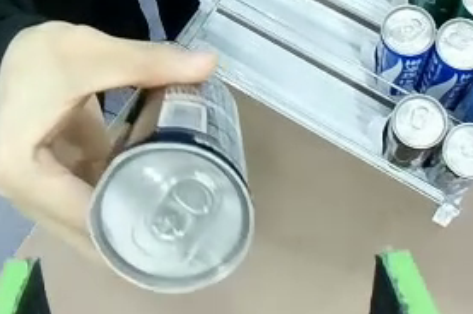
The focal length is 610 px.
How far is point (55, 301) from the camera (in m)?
0.667
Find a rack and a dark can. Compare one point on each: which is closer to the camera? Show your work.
Rack: pixel (301, 2), depth ≈ 72.9 cm
Dark can: pixel (419, 122), depth ≈ 54.0 cm
Compare the depths: 54.0 < 72.9
Closer: dark can
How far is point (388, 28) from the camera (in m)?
0.562
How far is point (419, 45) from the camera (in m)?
0.548
